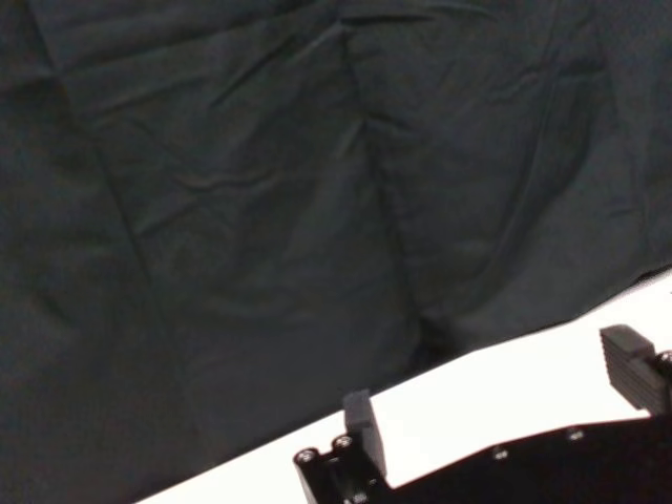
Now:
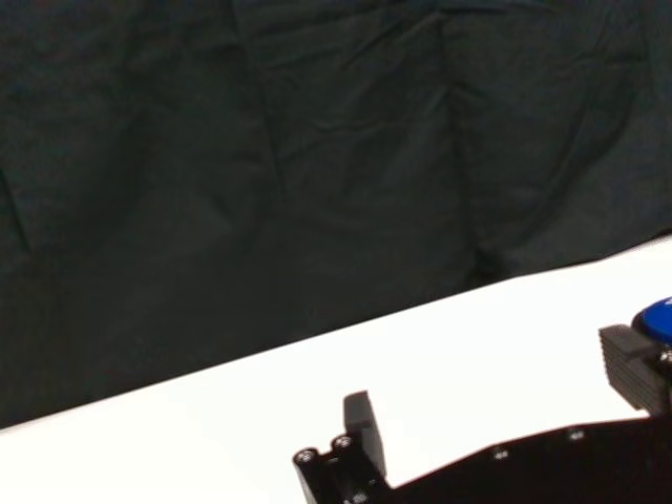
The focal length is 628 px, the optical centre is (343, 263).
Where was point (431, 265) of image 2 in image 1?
[364, 349]
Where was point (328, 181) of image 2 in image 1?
[212, 257]
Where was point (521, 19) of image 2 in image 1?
[448, 26]
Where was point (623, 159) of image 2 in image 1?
[588, 193]
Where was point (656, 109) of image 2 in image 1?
[622, 129]
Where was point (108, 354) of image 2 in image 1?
out of view
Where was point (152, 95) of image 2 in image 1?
out of view
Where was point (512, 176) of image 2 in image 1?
[456, 227]
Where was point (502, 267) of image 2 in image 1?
[454, 340]
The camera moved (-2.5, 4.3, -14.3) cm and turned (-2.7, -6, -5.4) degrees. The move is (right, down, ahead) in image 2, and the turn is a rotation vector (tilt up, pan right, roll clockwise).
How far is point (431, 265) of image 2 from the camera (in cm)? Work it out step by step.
Same point in image 1: (364, 349)
Lens distortion: small
Without the rotation = (364, 349) rotated by (2.7, 6, 5.4) degrees = (423, 324)
Shift in y = 324 − 265 = 59 px
Pixels from centre = 324 − 263 = 61 px
Depth = (focal length × move down − pixels from centre × move ahead) / shift = (628 × 4.3 − 61 × (-14.3)) / 59 = (2700.4 − (-872.3)) / 59 = 3572.7 / 59 = 60.6 cm
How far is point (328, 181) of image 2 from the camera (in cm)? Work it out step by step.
Same point in image 1: (212, 257)
Lens distortion: small
Without the rotation = (212, 257) rotated by (2.7, 6, 5.4) degrees = (282, 219)
Shift in x = 282 − 328 = -46 px
Pixels from centre = 282 − 343 = -61 px
Depth = (focal length × move right − pixels from centre × move ahead) / shift = (628 × (-2.5) − (-61) × (-14.3)) / (-46) = (-1570 − 872.3) / (-46) = -2442.3 / (-46) = 53.1 cm
